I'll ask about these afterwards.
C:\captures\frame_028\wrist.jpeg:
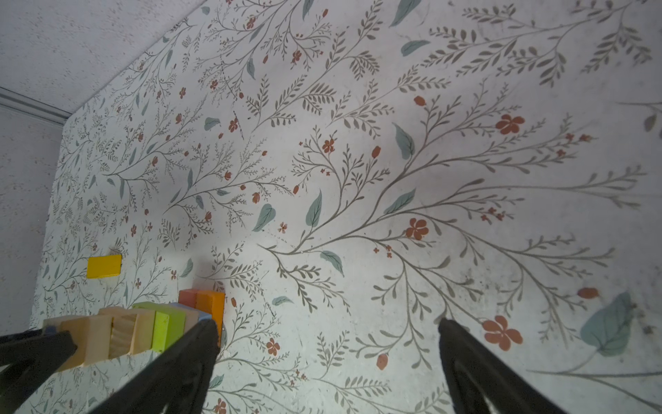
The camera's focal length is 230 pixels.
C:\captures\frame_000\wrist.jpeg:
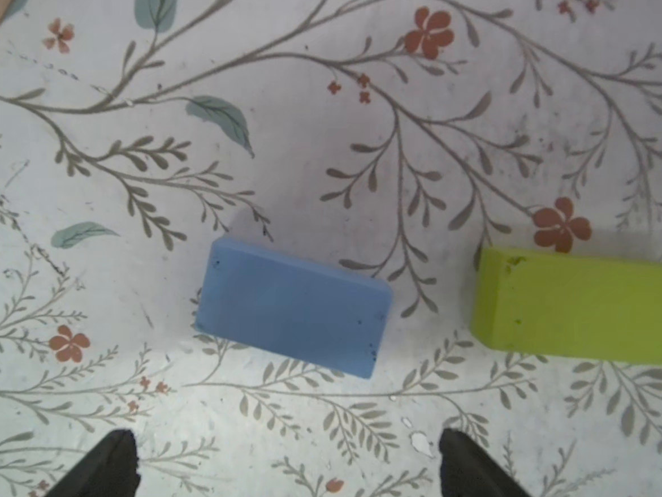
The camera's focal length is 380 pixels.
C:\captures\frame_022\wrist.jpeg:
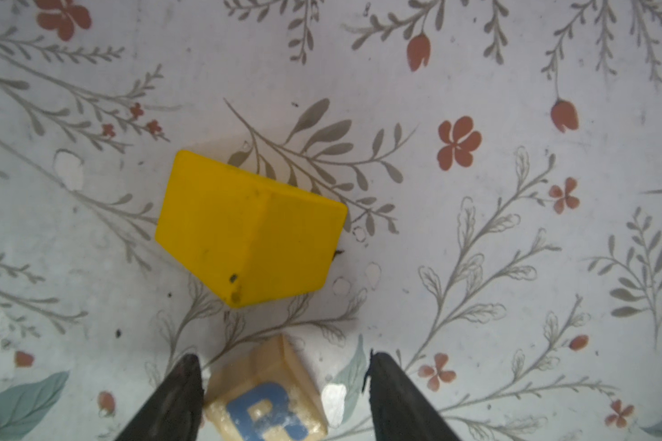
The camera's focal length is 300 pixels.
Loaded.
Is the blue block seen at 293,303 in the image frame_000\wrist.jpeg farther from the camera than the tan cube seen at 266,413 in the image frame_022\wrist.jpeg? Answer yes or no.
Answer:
yes
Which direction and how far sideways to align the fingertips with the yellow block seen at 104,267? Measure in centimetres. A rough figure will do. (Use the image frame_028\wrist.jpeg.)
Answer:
left: 34
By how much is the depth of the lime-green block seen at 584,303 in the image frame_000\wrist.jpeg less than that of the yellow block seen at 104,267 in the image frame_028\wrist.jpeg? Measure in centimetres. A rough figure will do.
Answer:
23
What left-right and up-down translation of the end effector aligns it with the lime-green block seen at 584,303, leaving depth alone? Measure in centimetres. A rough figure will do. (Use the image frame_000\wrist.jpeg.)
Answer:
right: 9, up: 2
